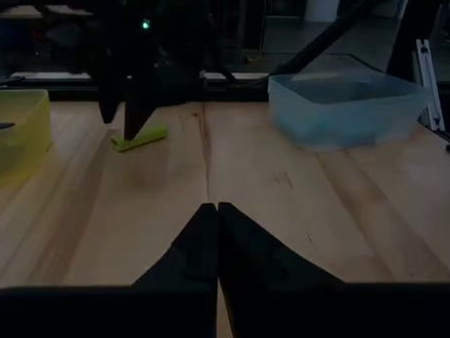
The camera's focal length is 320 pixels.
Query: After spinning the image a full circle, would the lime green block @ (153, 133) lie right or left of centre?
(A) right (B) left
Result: B
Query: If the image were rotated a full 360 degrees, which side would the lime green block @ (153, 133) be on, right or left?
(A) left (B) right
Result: A
